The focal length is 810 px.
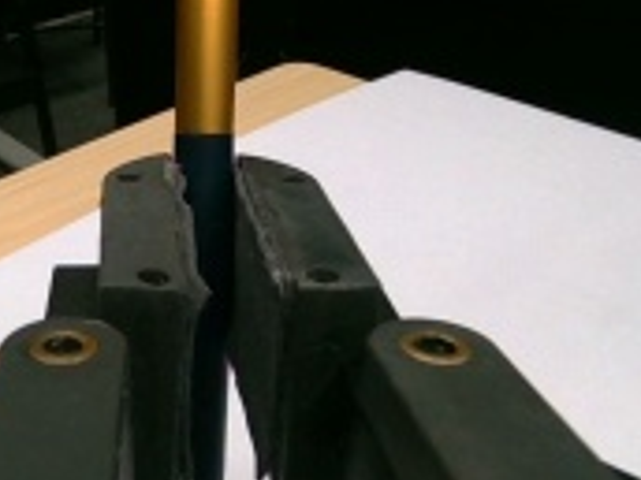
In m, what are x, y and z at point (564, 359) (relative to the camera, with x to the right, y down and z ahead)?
(0.100, 0.051, 0.374)

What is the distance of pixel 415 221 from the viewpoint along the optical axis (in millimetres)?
456

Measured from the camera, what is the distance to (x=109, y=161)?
52.2 cm

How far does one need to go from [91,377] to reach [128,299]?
12mm

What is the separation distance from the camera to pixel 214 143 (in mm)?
93

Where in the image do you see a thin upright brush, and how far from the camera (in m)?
(206,61), 0.090 m

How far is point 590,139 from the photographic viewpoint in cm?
56.0

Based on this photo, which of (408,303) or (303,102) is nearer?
(408,303)

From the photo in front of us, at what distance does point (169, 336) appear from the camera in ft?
0.26

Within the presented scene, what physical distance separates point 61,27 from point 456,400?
252.2 cm

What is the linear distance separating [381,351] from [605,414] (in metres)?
0.30

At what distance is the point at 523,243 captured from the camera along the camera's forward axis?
1.469ft

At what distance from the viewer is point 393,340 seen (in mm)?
78

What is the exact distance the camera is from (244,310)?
0.10 metres

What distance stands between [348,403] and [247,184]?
0.03 meters

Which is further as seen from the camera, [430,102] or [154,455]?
[430,102]

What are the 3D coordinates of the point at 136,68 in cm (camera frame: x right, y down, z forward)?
(-30.5, -28.4, 130.2)
